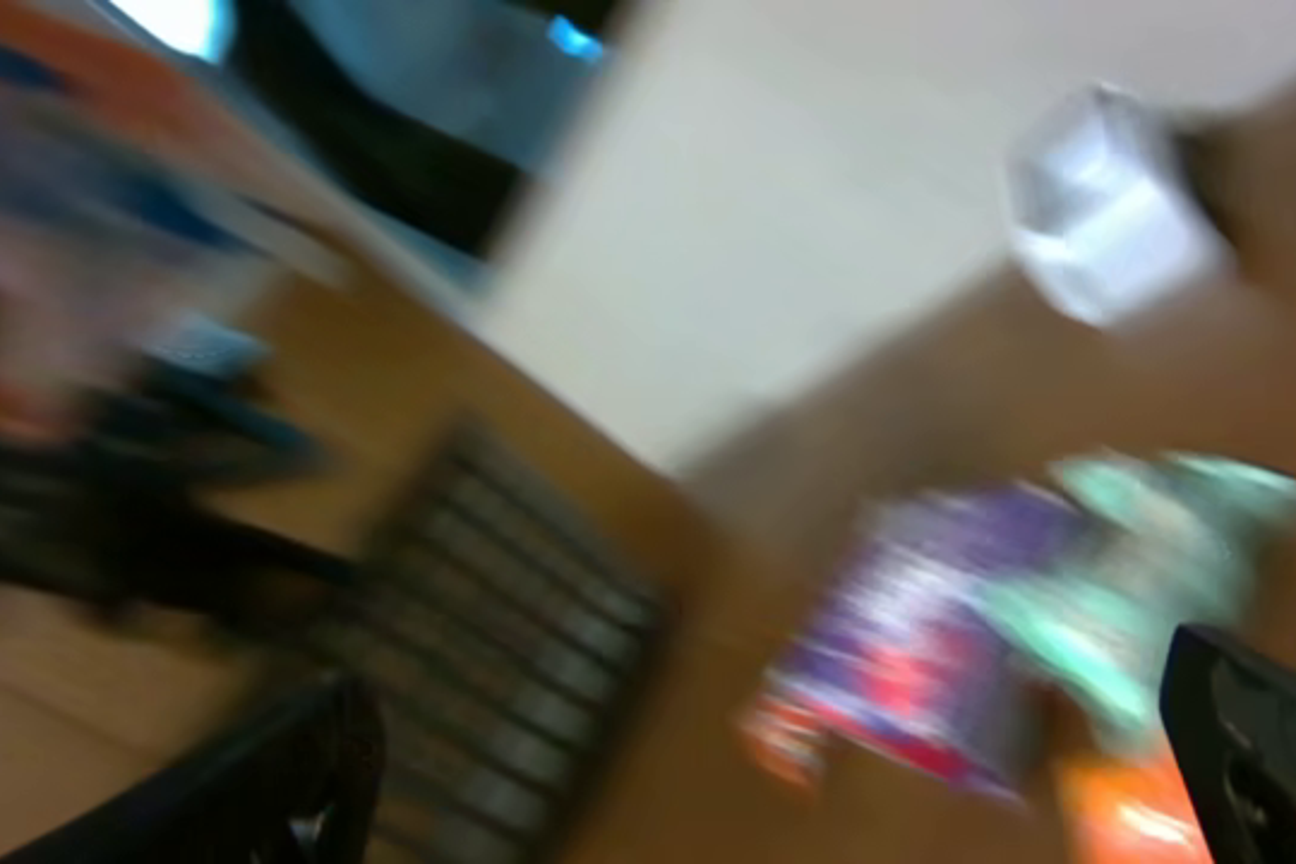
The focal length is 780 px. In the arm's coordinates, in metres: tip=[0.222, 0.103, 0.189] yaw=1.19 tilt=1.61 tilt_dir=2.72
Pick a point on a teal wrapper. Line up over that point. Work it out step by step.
Teal wrapper: at (1191, 512)
Spot straight below the gripper: below the picture
Offset right in the picture ≈ 0.062 m
Offset up in the picture ≈ 0.177 m
Picture right, in the arm's axes = (cos(yaw), sin(yaw)) = (cos(1.19), sin(1.19)) = (0.372, 0.928)
Picture up, in the arm's axes = (-sin(yaw), cos(yaw)) = (-0.928, 0.372)
Move = offset right × picture right + offset up × picture up = 0.062 × (0.372, 0.928) + 0.177 × (-0.928, 0.372) = (-0.141, 0.123) m
Goal = tip + move = (0.222, 0.103) + (-0.141, 0.123) = (0.081, 0.226) m
Length of the move = √((-0.141)² + 0.123²) = 0.187 m
Already lined up (within 0.02 m)? 0.187 ≥ 0.02, so no
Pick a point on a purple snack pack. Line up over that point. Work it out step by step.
Purple snack pack: at (891, 675)
Spot straight below the gripper: below the picture
Offset right in the picture ≈ -0.071 m
Offset up in the picture ≈ 0.197 m
Picture right, in the arm's axes = (cos(yaw), sin(yaw)) = (cos(1.19), sin(1.19)) = (0.372, 0.928)
Picture up, in the arm's axes = (-sin(yaw), cos(yaw)) = (-0.928, 0.372)
Move = offset right × picture right + offset up × picture up = -0.071 × (0.372, 0.928) + 0.197 × (-0.928, 0.372) = (-0.209, 0.007) m
Goal = tip + move = (0.222, 0.103) + (-0.209, 0.007) = (0.013, 0.110) m
Length of the move = √((-0.209)² + 0.007²) = 0.209 m
Already lined up (within 0.02 m)? 0.209 ≥ 0.02, so no
